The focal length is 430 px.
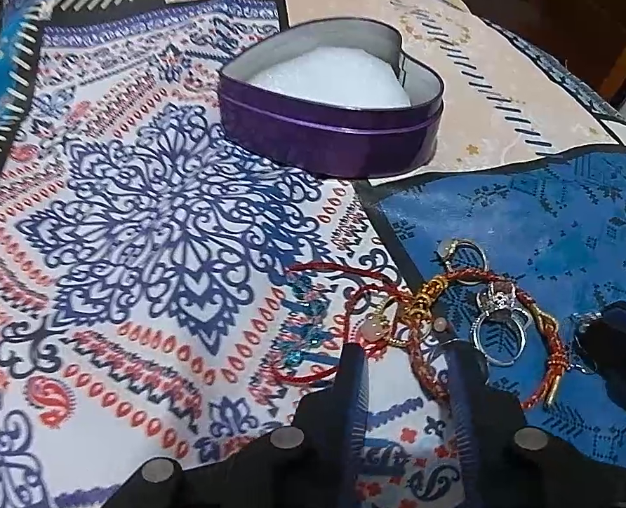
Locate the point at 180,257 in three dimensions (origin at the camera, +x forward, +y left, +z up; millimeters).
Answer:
(150, 48, -1)

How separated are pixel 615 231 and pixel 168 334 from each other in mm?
186

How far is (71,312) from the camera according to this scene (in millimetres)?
128

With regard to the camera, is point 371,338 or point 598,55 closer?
point 371,338

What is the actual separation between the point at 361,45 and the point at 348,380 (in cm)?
18.2

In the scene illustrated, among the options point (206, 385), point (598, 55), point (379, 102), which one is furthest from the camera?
point (598, 55)

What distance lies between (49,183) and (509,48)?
30.9 centimetres

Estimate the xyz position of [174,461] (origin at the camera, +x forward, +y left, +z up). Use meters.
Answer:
(0.077, 0.030, -0.041)

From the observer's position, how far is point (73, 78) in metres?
0.216

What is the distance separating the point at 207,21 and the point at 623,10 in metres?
1.867

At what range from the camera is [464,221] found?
6.70 inches

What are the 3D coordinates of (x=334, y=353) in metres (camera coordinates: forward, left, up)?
(0.141, -0.006, -0.033)

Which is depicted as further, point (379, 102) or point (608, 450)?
point (379, 102)

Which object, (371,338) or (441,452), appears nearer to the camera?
(441,452)

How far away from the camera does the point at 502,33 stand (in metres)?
0.291

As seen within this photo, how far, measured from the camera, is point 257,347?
0.137 metres

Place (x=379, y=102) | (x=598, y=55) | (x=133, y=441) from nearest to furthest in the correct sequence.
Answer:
1. (x=133, y=441)
2. (x=379, y=102)
3. (x=598, y=55)

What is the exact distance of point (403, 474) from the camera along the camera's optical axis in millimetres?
114

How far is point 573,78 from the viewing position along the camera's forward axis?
27.2 cm

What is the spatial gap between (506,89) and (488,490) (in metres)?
0.243

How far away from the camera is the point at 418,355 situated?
5.48 inches

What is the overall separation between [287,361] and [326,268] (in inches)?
1.57

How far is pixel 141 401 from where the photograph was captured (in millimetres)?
109
